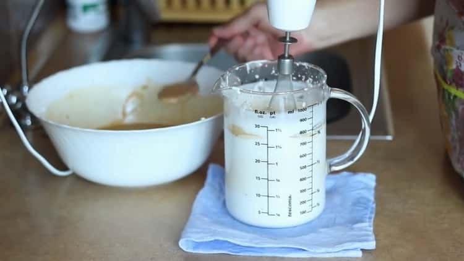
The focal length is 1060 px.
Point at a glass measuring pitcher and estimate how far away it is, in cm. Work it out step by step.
Pixel: (279, 143)
Endpoints: (276, 62), (278, 226)
Apparent size = sqrt((278 - 276)^2 + (226 - 62)^2) = 164 px
Actual size ≈ 18.2 cm
Distance = focal length * actual size / apparent size = 1060 * 18.2 / 164 = 117.6 cm
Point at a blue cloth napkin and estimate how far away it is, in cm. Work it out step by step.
Pixel: (294, 240)
Endpoints: (184, 227), (372, 218)
Apparent size = sqrt((372 - 184)^2 + (227 - 218)^2) = 188 px
Actual size ≈ 21.1 cm
Distance = focal length * actual size / apparent size = 1060 * 21.1 / 188 = 119.0 cm
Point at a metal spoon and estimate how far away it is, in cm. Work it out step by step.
Pixel: (191, 81)
Endpoints: (167, 102), (226, 41)
Apparent size = sqrt((226 - 167)^2 + (102 - 41)^2) = 85 px
Actual size ≈ 11.3 cm
Distance = focal length * actual size / apparent size = 1060 * 11.3 / 85 = 140.9 cm
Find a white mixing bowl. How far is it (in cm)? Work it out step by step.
Pixel: (124, 145)
Endpoints: (26, 102), (215, 141)
Apparent size = sqrt((215 - 26)^2 + (141 - 102)^2) = 193 px
Actual size ≈ 23.0 cm
Distance = focal length * actual size / apparent size = 1060 * 23.0 / 193 = 126.3 cm
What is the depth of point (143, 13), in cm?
191.3
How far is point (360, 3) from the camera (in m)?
1.448
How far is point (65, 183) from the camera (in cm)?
132.5
